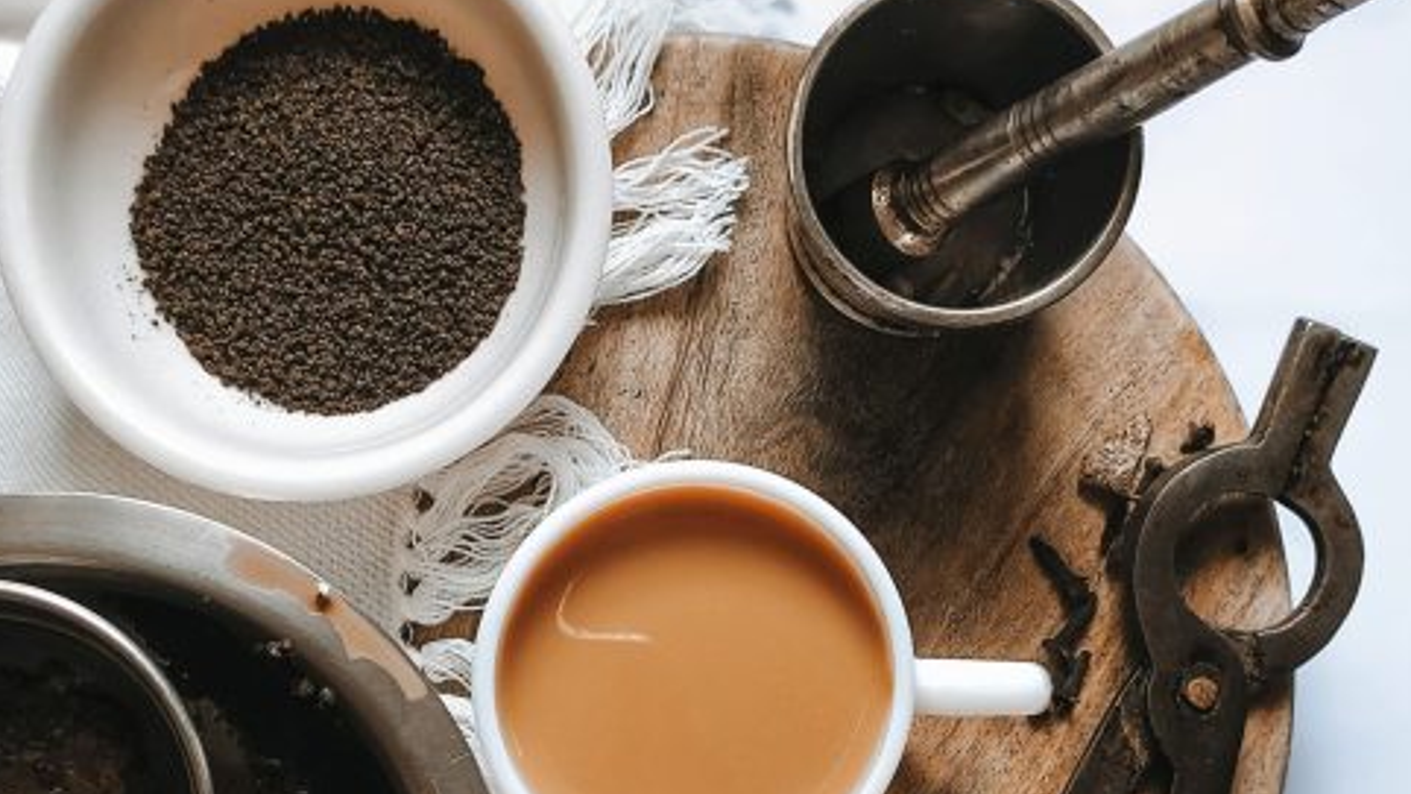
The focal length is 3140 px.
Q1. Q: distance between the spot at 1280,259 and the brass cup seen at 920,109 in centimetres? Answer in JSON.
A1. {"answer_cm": 9.0}

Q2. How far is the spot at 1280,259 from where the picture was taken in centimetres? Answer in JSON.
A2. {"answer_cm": 64.1}

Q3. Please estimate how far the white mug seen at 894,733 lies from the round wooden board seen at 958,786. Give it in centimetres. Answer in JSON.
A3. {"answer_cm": 3.8}

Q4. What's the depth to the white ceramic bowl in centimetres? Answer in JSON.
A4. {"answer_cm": 60.7}

